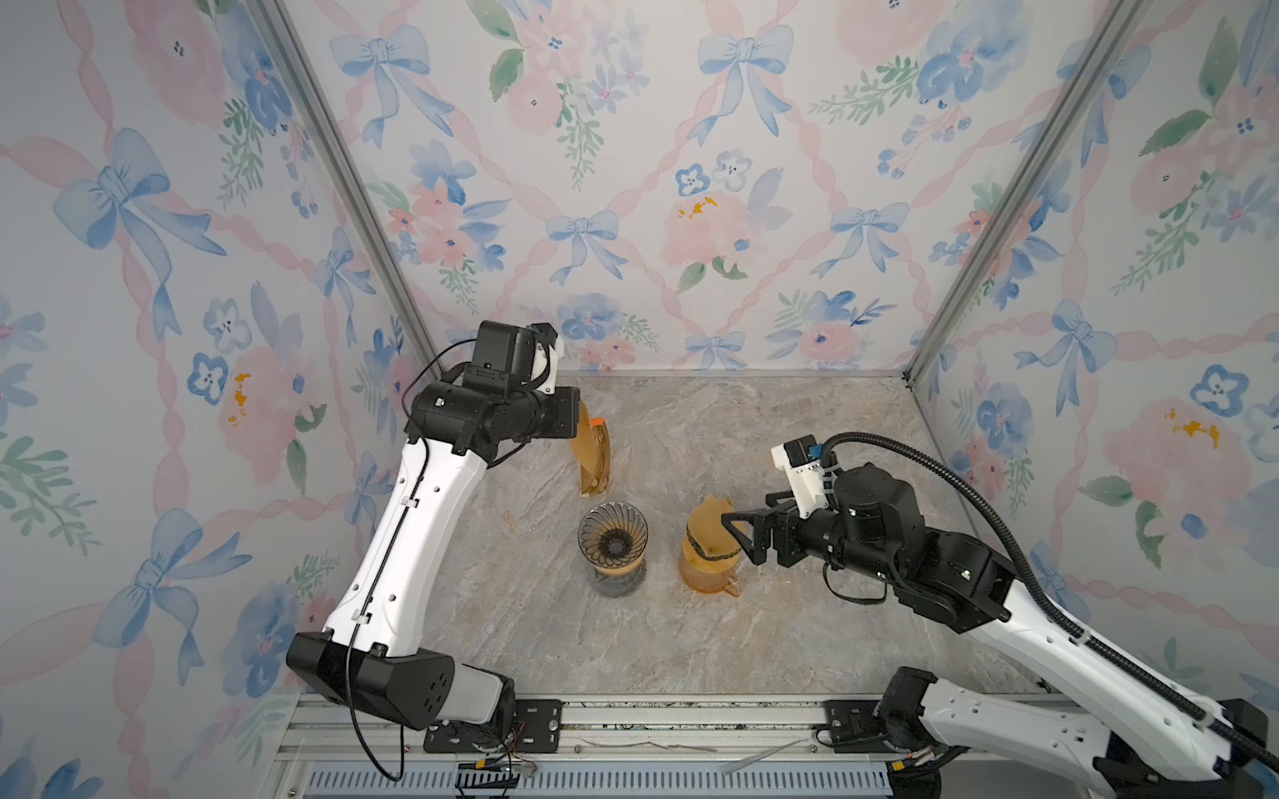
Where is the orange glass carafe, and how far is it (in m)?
(712, 582), 0.906 m
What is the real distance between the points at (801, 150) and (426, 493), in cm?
85.4
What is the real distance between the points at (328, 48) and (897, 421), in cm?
127.8
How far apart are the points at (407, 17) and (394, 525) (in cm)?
77.1
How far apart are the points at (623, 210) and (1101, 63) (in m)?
0.78
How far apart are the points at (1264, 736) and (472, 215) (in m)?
1.21
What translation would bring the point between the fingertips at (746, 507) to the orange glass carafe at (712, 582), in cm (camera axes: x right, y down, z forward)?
-1.7, 17.4, 22.6
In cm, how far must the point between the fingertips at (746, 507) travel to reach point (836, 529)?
14.6
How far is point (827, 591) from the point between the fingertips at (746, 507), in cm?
15.0
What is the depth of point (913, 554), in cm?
49.8
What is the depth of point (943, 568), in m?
0.47
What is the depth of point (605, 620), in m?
0.86
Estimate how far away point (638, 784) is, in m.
0.71
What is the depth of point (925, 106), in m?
0.83
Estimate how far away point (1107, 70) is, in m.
0.76
